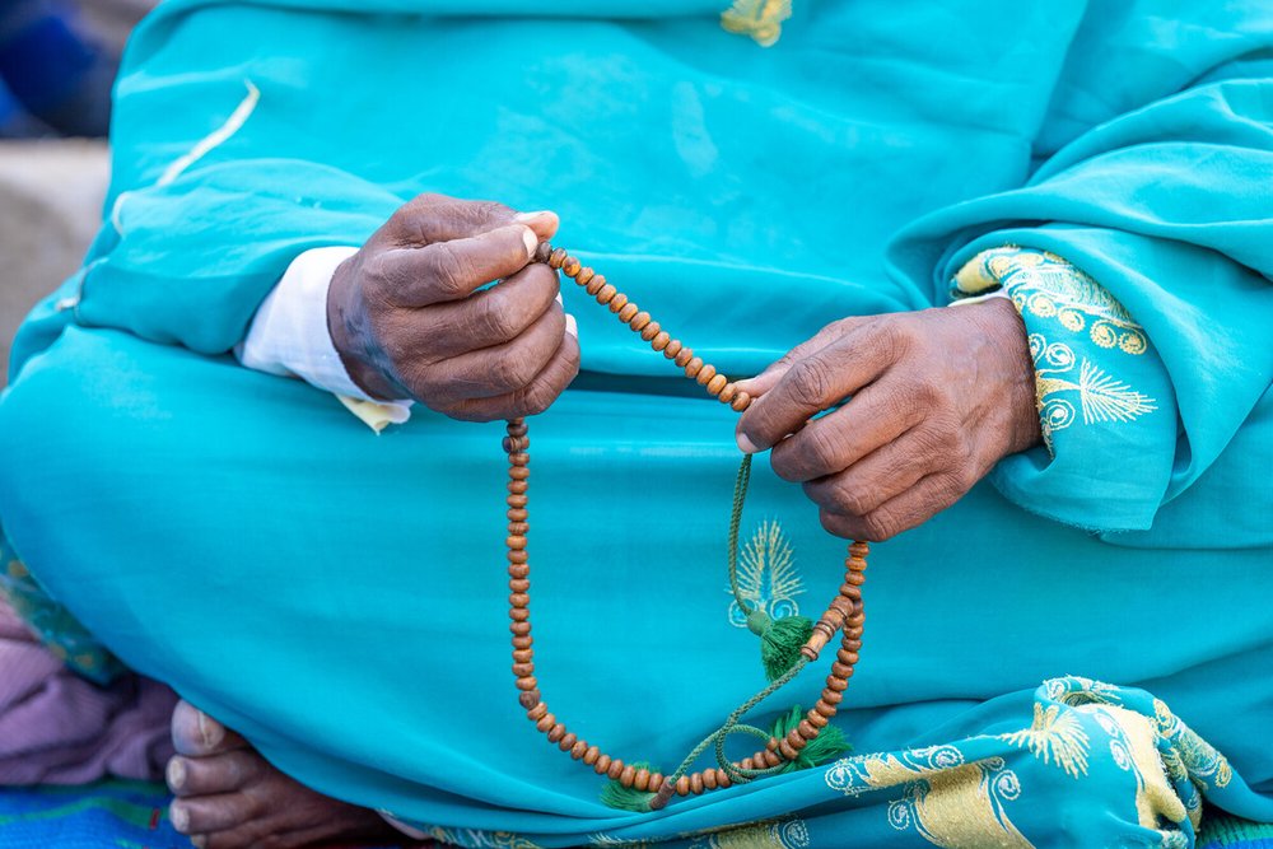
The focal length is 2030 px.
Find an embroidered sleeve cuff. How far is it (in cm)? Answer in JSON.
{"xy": [1076, 388], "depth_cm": 77.5}
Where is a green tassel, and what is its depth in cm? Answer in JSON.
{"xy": [815, 747], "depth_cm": 80.2}
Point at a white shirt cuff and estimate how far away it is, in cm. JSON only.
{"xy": [309, 337], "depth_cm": 83.5}
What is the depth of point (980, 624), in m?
0.84
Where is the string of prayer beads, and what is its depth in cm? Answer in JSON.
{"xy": [518, 595], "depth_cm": 79.6}
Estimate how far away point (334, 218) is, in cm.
86.7
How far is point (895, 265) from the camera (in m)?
0.92
